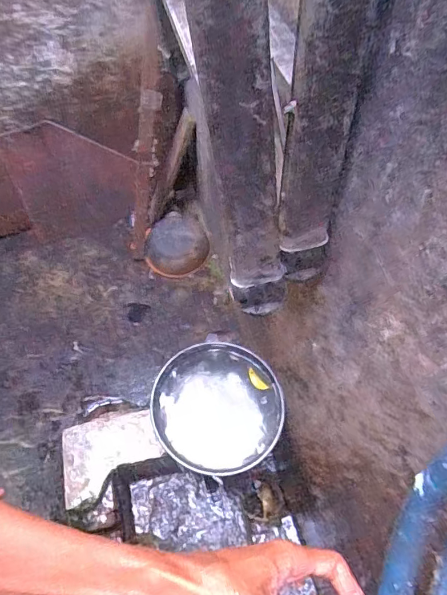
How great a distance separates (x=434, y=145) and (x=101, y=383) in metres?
0.961

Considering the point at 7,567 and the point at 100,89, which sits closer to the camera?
the point at 7,567

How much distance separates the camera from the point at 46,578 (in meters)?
0.255

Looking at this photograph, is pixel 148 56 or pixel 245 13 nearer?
pixel 245 13

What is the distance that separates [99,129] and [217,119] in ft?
3.106

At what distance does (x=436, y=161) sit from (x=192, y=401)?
2.390ft

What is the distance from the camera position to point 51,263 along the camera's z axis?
4.177ft

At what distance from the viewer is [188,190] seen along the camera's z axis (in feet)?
4.180

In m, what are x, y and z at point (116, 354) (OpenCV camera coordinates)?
(-0.281, 0.149, 1.132)

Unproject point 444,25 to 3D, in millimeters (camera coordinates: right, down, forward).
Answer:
(122, -153, 261)

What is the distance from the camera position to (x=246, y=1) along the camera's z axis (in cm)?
24.1

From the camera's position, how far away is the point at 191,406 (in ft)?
3.043

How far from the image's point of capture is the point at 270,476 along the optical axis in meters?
1.086

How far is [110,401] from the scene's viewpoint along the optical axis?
3.467 ft

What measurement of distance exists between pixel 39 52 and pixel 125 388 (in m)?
0.808

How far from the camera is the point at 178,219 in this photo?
126.9cm

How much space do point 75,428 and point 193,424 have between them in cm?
25.8

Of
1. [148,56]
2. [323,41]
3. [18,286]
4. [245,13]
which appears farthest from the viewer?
[18,286]

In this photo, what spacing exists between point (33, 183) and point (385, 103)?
42.81 inches

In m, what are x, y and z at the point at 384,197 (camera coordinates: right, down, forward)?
(0.123, -0.078, 0.362)

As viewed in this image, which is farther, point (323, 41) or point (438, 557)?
point (323, 41)

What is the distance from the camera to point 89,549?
0.871ft

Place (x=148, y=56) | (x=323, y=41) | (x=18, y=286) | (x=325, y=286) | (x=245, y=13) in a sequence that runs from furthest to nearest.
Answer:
(x=18, y=286)
(x=148, y=56)
(x=325, y=286)
(x=323, y=41)
(x=245, y=13)
